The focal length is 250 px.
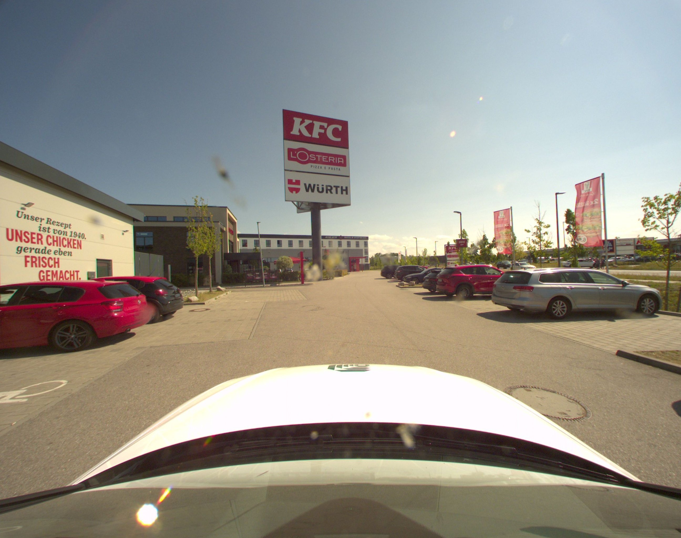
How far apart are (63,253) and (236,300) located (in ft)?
25.6

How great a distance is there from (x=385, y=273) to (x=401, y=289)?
48.9 ft

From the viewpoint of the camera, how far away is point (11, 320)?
16.0ft

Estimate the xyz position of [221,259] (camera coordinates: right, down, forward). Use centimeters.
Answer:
(-1487, -91, 3061)

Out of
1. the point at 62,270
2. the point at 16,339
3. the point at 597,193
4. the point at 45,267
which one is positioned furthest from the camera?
the point at 597,193

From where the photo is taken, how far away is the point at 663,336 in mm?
5284

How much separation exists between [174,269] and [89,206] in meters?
15.4

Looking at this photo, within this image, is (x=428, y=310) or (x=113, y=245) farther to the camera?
(x=113, y=245)

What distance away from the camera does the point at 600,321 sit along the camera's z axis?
6853 millimetres

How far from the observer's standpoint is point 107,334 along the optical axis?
5.37 meters

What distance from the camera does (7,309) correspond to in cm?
488

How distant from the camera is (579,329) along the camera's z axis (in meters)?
6.02

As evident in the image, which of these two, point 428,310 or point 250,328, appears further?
point 428,310

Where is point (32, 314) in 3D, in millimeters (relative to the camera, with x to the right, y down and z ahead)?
(-6105, 900, 4967)

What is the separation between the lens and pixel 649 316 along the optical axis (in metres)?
7.40

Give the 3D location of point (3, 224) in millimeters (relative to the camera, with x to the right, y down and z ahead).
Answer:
(-12261, -1517, 9149)

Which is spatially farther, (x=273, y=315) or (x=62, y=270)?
(x=62, y=270)

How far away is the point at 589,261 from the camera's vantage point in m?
40.2

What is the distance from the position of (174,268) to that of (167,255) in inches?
60.3

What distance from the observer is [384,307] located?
1009 centimetres

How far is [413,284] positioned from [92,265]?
2006 cm

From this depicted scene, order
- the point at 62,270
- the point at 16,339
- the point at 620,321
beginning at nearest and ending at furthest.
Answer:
the point at 16,339
the point at 620,321
the point at 62,270

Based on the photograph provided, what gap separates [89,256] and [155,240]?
51.5 ft
